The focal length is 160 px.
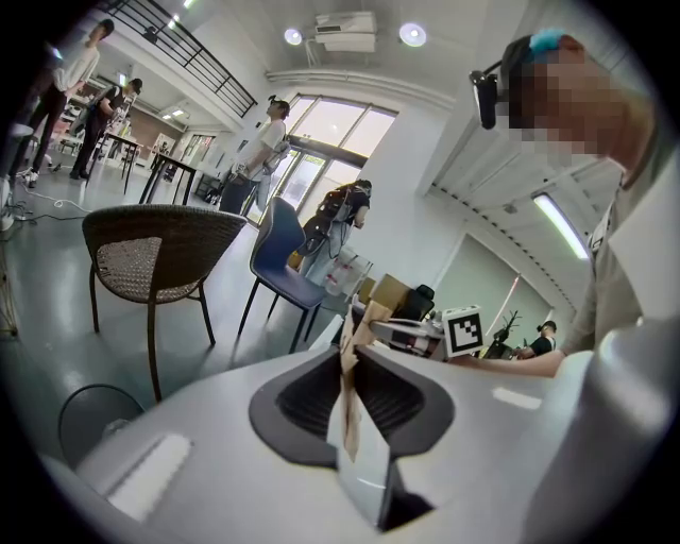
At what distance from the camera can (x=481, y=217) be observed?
2.419 m

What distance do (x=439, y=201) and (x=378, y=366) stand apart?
3426 mm

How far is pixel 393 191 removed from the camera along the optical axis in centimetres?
281.5

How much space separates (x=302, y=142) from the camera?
332.8cm

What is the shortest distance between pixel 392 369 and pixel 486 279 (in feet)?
12.365

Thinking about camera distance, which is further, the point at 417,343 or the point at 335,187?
the point at 335,187

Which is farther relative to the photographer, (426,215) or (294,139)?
(294,139)

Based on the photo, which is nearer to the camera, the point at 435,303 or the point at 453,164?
the point at 453,164

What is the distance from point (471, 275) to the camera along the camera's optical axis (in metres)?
2.629

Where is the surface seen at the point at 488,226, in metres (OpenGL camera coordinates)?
(2.788, 0.827, -2.406)

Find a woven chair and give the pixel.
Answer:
(159, 250)

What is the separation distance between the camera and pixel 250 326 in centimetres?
95.1

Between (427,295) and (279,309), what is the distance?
2416mm

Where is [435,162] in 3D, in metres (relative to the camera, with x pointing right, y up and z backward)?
(1.212, 1.430, -1.713)

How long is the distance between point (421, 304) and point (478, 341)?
2745 millimetres

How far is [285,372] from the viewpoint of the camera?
0.224 ft

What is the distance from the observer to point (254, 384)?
0.063m

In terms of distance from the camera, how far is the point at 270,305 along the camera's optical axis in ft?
4.340
